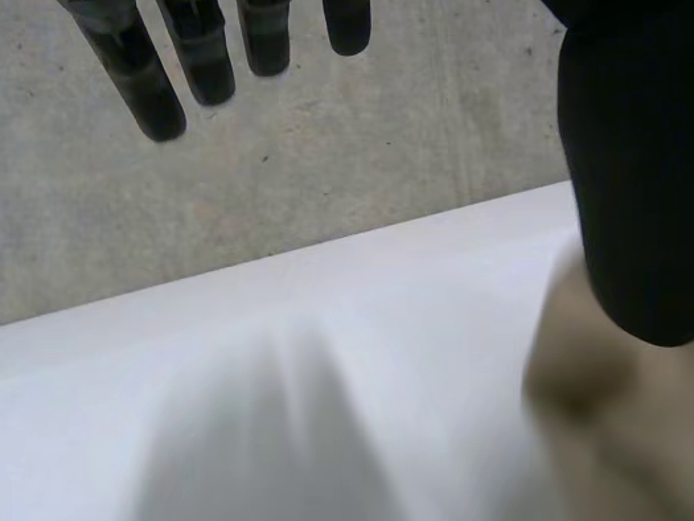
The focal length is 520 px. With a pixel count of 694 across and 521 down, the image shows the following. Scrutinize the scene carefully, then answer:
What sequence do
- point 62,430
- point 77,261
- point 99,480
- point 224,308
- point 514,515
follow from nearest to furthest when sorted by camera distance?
point 514,515 < point 99,480 < point 62,430 < point 224,308 < point 77,261

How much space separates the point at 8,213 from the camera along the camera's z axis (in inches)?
19.42

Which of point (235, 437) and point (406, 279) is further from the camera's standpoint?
point (406, 279)

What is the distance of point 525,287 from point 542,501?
173mm

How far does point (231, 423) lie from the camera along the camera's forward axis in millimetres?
239

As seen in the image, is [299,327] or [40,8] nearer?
[299,327]

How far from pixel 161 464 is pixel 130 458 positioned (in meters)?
0.02

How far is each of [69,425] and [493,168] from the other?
479 millimetres

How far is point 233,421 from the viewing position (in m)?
0.24

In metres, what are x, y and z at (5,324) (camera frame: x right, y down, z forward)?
(-0.332, 0.062, 0.515)

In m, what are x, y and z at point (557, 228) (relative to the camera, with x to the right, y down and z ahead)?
(0.172, -0.026, 0.416)

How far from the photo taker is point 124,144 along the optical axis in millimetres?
499

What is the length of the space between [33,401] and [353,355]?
194 mm

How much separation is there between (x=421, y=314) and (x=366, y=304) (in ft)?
0.15

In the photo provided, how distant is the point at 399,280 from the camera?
0.38 metres

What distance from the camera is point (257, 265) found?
1.721ft

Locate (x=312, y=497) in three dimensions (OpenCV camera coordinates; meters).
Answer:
(-0.012, 0.082, 0.180)

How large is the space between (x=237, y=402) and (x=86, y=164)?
347 mm

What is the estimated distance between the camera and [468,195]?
584 mm

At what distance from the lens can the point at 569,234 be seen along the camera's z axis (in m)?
0.39

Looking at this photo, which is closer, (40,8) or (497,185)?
(40,8)

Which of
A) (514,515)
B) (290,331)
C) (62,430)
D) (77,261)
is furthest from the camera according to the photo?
(77,261)

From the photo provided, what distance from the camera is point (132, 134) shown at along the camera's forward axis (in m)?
0.50
